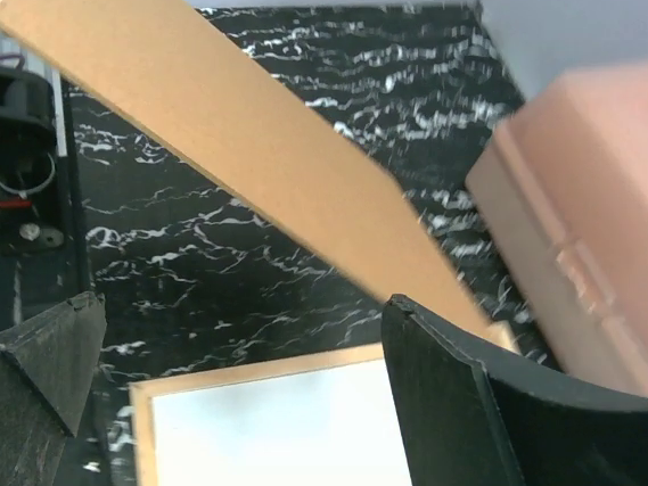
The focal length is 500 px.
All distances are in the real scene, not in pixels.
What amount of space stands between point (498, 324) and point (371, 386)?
182mm

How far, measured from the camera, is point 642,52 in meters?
0.703

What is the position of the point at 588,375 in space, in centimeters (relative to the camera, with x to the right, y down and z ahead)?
(29.6, 15.0, 59.4)

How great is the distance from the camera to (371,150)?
0.709 m

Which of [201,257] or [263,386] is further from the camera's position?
[201,257]

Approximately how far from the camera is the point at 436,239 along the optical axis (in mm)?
672

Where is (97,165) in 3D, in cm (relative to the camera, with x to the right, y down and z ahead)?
(-27.9, -9.6, 57.9)

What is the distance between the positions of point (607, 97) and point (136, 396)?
1.888 ft

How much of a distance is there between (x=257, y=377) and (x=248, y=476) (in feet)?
0.315

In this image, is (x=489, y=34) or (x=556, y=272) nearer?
(x=556, y=272)

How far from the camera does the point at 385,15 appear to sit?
0.854m

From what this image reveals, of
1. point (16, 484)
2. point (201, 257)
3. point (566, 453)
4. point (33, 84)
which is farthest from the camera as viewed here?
point (201, 257)

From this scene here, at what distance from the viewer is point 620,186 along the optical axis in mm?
522

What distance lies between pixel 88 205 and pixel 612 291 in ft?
1.901

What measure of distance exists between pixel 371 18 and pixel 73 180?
0.558 meters

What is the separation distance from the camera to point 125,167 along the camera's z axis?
0.589 m

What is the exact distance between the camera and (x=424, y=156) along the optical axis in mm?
732

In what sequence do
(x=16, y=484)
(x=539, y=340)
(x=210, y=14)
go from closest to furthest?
(x=16, y=484), (x=539, y=340), (x=210, y=14)

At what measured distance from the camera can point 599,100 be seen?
0.549 metres

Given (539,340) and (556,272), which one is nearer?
(556,272)

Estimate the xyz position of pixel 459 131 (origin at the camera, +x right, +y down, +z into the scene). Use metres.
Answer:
(0.202, -0.169, 0.775)

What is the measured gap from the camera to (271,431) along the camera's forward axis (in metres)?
0.501

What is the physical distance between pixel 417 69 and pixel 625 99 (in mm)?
329
